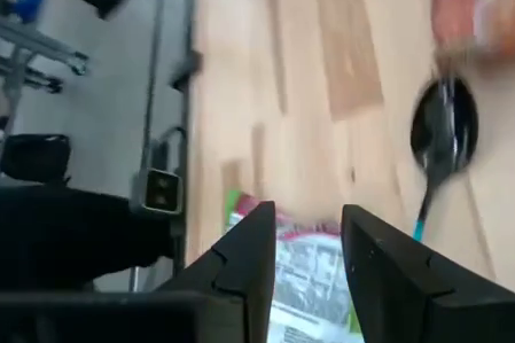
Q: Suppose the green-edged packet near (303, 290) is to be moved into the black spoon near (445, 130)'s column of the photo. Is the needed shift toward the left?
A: No.
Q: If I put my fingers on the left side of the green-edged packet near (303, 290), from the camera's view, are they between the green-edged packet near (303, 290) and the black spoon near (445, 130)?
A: No.
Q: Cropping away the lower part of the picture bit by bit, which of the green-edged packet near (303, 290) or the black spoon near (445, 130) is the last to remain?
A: The black spoon.
